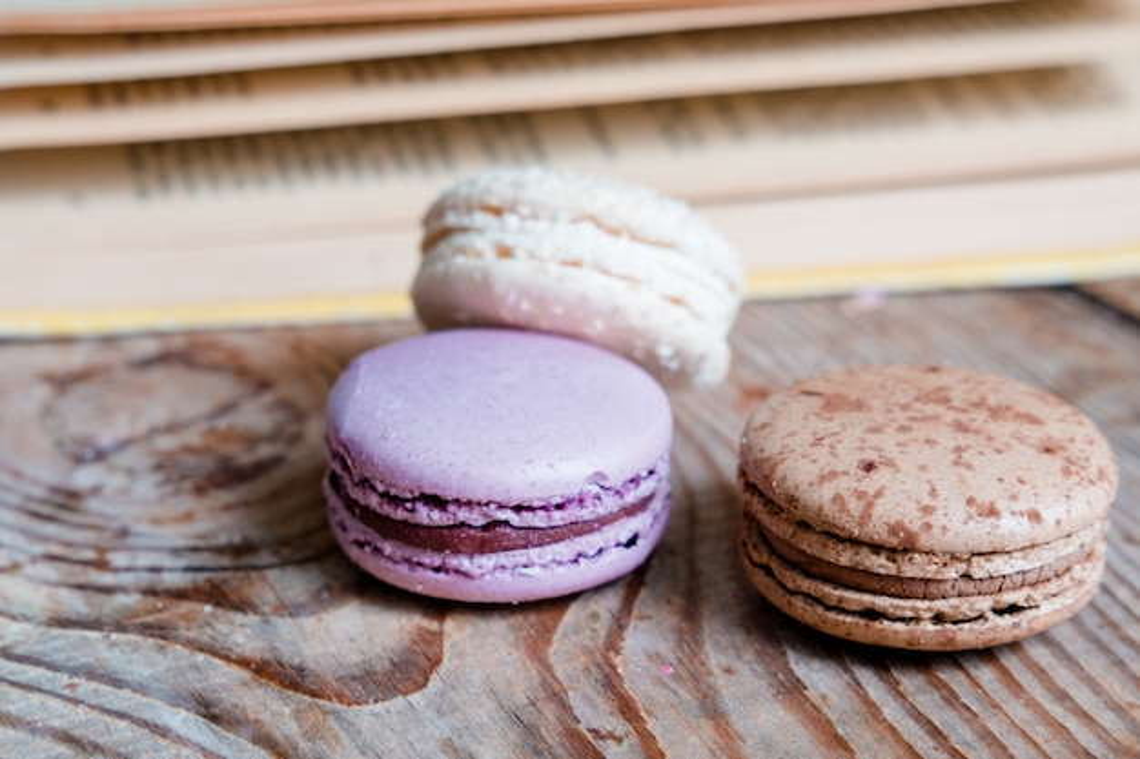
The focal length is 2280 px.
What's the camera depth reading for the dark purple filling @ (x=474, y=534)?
29.3cm

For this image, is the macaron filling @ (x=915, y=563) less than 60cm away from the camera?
yes

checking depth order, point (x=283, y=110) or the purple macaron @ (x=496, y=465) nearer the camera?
the purple macaron @ (x=496, y=465)

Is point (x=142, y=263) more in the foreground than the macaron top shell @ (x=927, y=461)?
no

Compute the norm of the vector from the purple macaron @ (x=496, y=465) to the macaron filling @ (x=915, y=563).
5.4cm

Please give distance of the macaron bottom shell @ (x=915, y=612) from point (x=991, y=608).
1.0cm

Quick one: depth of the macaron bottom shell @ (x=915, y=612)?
28.1cm

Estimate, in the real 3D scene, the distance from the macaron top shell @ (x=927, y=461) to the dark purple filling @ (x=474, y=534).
5.8cm

